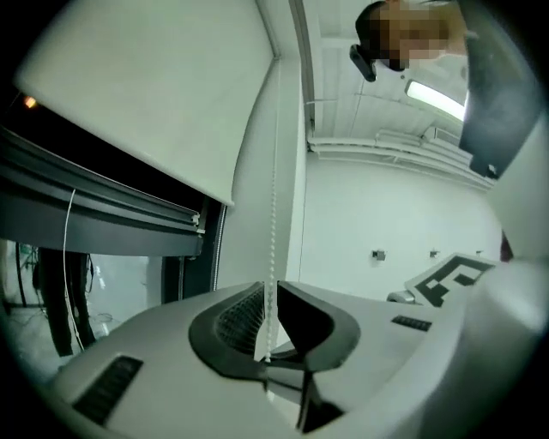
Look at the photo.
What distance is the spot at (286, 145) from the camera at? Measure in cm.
42 centimetres
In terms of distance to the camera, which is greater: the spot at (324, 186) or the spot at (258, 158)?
the spot at (324, 186)
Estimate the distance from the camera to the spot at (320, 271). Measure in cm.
161 centimetres
